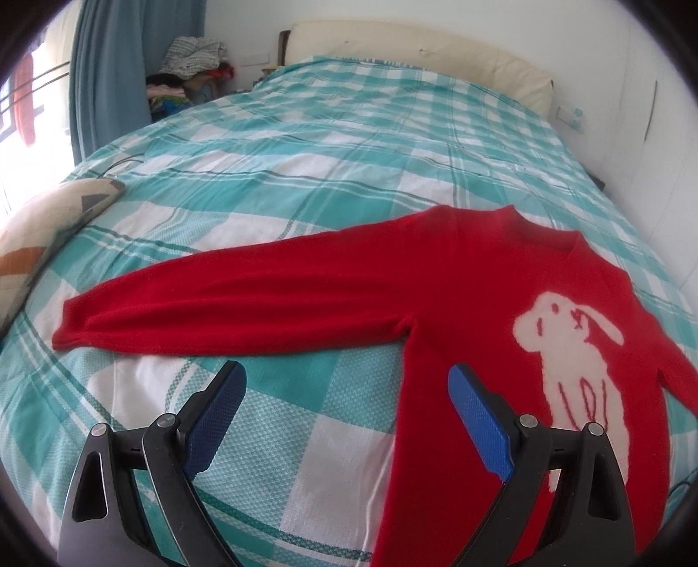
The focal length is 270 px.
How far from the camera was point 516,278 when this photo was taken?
0.739 feet

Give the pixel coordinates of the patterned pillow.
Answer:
(39, 227)

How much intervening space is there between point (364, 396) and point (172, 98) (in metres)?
1.968

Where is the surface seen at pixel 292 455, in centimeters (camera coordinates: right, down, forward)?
(-2.8, 8.8, 12.1)

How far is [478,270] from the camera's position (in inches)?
8.95

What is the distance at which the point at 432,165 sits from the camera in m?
0.388

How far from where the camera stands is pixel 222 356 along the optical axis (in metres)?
0.158

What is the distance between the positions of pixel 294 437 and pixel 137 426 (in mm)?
103

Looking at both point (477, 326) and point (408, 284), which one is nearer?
point (477, 326)

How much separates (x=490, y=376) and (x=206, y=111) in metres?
1.042

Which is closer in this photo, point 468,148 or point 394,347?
point 394,347

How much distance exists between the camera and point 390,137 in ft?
1.652

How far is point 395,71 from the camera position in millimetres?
970

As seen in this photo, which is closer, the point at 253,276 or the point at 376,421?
the point at 376,421

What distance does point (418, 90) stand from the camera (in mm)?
962

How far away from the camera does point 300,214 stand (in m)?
0.266

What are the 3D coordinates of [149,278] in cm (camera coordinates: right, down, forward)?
(-17.3, -1.0, 19.1)

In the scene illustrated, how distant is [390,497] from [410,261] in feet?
0.592

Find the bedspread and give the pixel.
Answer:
(306,144)
